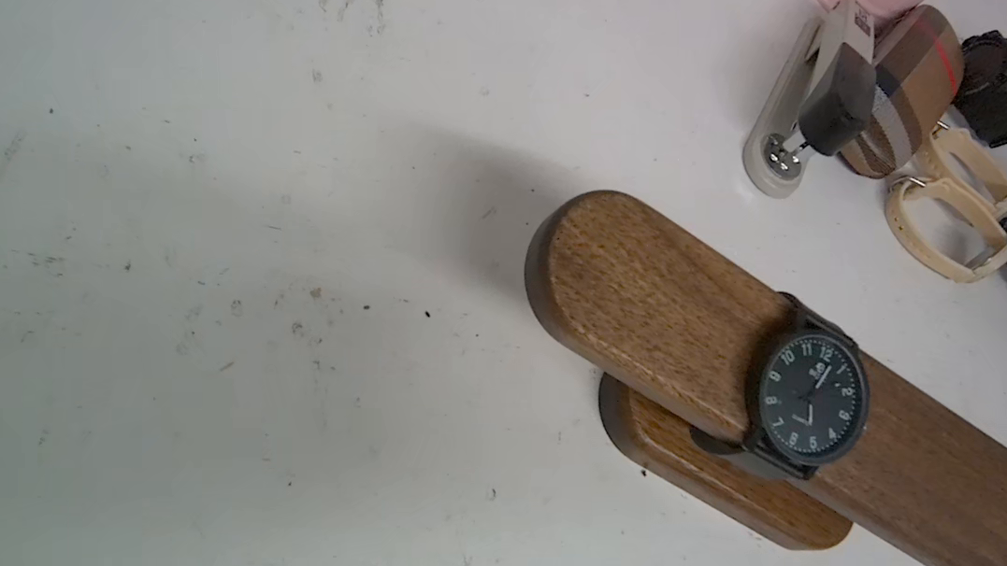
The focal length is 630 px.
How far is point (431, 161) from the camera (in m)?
0.279
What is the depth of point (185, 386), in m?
0.212
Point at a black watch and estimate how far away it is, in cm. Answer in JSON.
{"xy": [807, 380], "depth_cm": 20.2}
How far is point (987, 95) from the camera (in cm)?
43.6
